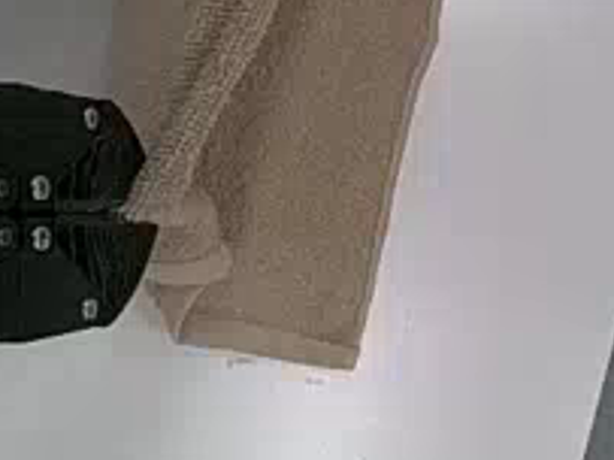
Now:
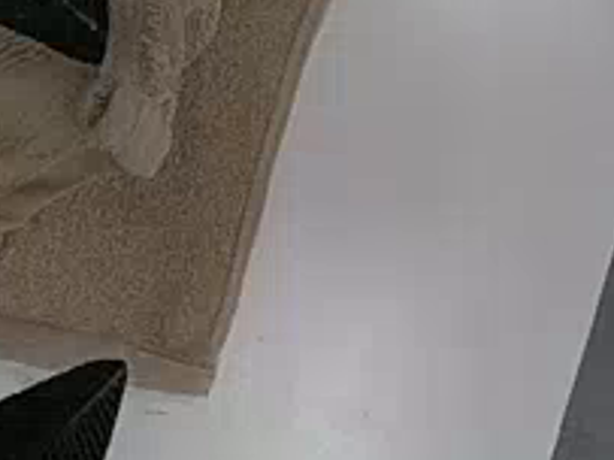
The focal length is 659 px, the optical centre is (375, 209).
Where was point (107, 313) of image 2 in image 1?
[284, 309]
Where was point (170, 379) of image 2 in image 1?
[327, 357]
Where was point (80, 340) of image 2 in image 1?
[267, 331]
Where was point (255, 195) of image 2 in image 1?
[384, 212]
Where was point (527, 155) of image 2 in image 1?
[574, 166]
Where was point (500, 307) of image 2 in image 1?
[556, 290]
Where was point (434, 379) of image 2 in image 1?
[508, 351]
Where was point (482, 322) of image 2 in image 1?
[543, 303]
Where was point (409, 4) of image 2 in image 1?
[487, 50]
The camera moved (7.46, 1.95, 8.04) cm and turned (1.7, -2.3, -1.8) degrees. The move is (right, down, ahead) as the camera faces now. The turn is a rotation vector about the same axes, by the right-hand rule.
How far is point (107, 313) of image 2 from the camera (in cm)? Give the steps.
Match in image 1: (284, 309)
Lens distortion: small
Corrected for the turn = (284, 309) rotated by (-1.7, 2.3, 1.8) degrees = (307, 326)
Shift in x = 307 - 107 = 200 px
Pixels from centre = 307 - 375 = -68 px
Depth = (focal length * move right - pixels from centre * move ahead) / shift = (659 * 7.46 - (-68) * 8.04) / 200 = (4916.14 - (-546.72)) / 200 = 5462.86 / 200 = 27.3 cm
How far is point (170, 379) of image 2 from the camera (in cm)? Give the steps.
Match in image 1: (327, 357)
Lens distortion: small
Corrected for the turn = (327, 357) rotated by (-1.7, 2.3, 1.8) degrees = (348, 376)
Shift in x = 348 - 170 = 178 px
Pixels from centre = 348 - 375 = -27 px
Depth = (focal length * move right - pixels from centre * move ahead) / shift = (659 * 7.46 - (-27) * 8.04) / 178 = (4916.14 - (-217.08)) / 178 = 5133.22 / 178 = 28.8 cm
